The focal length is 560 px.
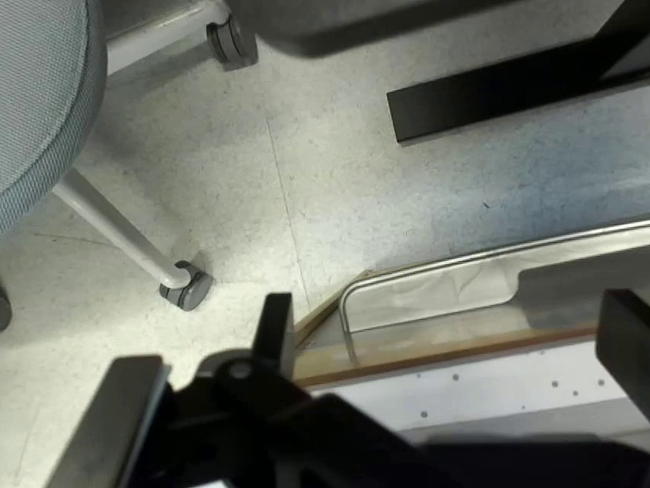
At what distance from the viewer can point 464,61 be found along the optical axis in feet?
2.514

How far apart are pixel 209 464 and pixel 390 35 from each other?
0.314ft

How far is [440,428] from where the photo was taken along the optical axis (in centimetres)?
25.9

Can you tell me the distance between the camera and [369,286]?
0.374 metres

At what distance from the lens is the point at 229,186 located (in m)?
0.846

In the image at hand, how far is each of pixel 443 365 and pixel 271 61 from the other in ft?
2.192

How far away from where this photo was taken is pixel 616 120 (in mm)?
727

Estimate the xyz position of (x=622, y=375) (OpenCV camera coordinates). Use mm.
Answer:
(78, 34, 144)

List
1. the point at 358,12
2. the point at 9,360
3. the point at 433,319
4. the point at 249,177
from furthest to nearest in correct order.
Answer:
the point at 9,360, the point at 249,177, the point at 433,319, the point at 358,12

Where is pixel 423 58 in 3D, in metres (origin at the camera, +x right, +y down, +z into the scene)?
(0.136, -0.257, 0.778)

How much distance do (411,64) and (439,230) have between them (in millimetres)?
233

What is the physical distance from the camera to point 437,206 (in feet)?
2.561

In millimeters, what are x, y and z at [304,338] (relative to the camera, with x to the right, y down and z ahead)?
(-14, 66, 399)

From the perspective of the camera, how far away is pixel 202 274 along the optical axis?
32.80 inches

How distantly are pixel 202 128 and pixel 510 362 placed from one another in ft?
2.288

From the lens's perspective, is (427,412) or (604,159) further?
(604,159)

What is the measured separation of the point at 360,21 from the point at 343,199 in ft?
2.311

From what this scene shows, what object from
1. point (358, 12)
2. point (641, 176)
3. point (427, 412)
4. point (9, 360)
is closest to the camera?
point (358, 12)

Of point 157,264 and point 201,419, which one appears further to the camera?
point 157,264

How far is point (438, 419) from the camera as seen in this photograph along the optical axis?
0.259 m

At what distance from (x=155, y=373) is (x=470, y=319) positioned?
266 mm

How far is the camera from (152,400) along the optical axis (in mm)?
103

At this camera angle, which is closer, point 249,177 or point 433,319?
point 433,319
